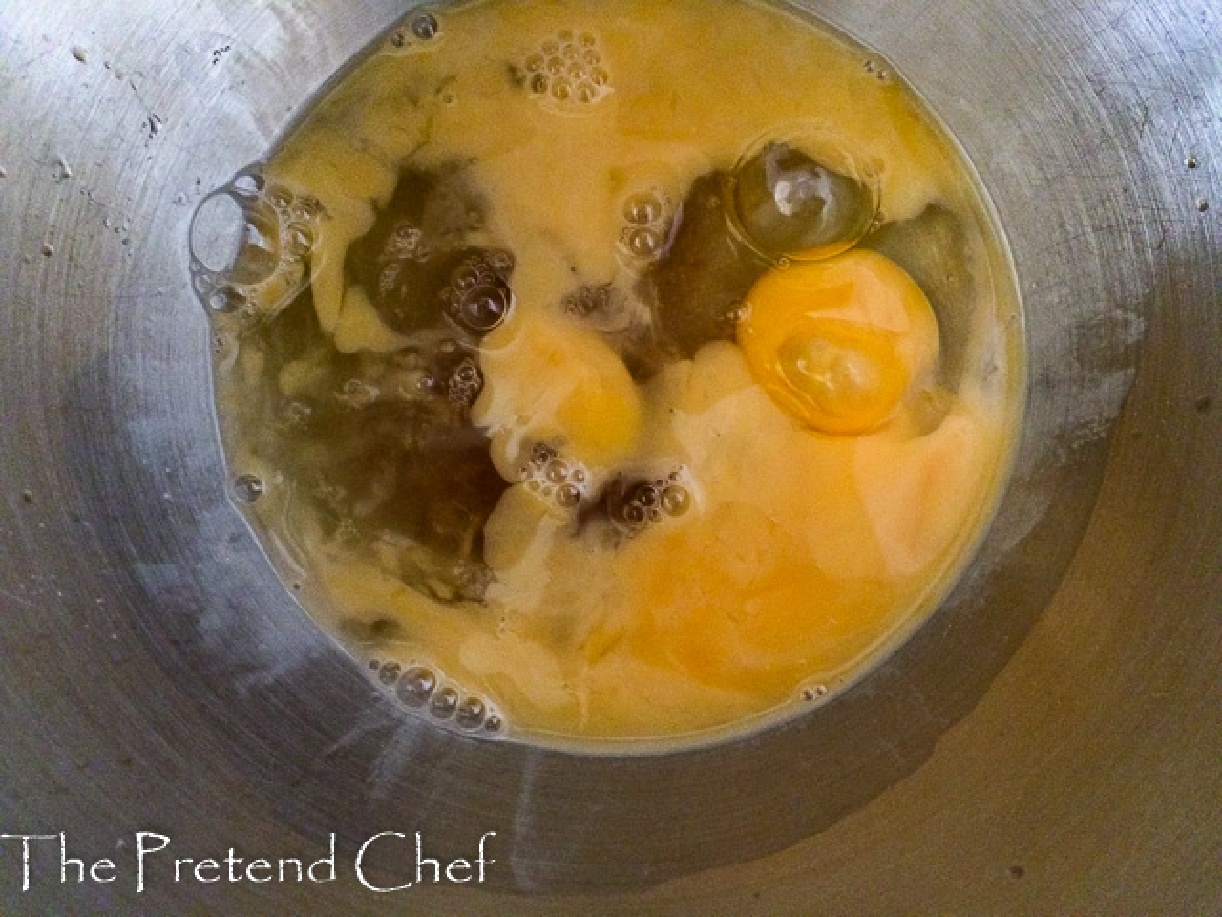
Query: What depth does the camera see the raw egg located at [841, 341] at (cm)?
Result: 26.4cm
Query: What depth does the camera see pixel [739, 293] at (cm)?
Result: 27.4cm
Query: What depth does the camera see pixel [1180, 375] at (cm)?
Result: 26.4cm
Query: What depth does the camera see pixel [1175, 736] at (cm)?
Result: 26.1cm
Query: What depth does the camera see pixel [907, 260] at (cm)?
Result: 27.6cm
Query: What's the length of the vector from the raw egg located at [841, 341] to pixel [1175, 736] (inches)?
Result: 4.0in
